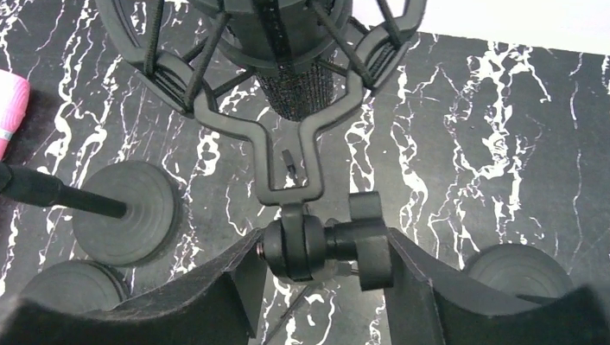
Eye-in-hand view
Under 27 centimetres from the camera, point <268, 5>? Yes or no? Yes
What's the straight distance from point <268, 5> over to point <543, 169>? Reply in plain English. It comes to 36.1 centimetres.
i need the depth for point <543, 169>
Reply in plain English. It's about 36.6 centimetres away.
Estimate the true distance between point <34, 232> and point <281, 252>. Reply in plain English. I'd say 41.1 centimetres.
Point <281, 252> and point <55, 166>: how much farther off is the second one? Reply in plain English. Close to 31.9 centimetres.
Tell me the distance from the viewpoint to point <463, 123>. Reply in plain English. 38.7 centimetres from the camera.
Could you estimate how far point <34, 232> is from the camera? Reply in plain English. It's about 40.5 centimetres away.
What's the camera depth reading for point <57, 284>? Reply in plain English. About 37.2 centimetres from the camera.
